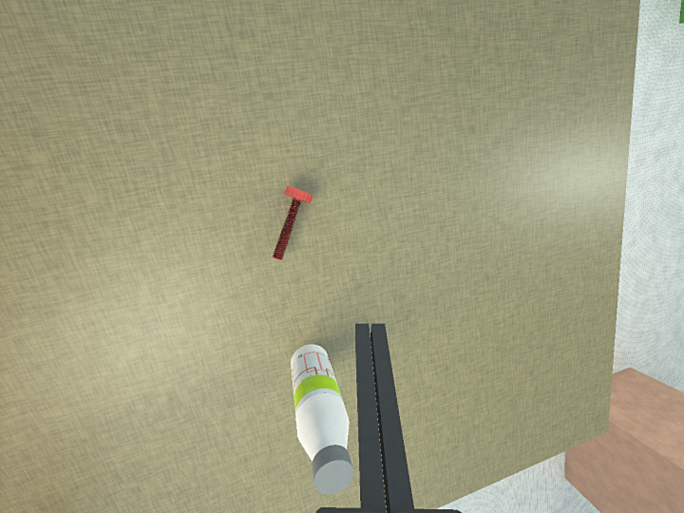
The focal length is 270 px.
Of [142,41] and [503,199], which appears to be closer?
[142,41]

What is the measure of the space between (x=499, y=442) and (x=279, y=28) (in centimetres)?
65.1

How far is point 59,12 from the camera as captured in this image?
226 millimetres

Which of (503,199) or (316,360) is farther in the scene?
(503,199)

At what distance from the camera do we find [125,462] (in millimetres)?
315

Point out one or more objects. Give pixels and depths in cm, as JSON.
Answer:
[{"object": "bolt", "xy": [289, 222], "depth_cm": 28.5}, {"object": "bottle", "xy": [321, 419], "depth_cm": 22.9}]

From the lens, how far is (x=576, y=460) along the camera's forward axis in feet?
5.068

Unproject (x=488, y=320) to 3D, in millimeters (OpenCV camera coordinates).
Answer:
(214, 94, 398)

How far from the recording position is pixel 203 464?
33.8 centimetres

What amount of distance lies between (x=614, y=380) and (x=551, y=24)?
78.41 inches

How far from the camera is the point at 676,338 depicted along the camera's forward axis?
1.642m

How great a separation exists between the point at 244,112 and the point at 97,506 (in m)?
0.476

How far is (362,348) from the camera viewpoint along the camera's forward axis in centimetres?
10.7

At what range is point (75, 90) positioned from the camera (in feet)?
0.782

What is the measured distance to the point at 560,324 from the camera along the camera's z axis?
0.434m

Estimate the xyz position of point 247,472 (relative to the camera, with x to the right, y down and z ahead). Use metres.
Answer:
(-0.123, 0.281, 0.355)

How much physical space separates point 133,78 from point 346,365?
377 millimetres
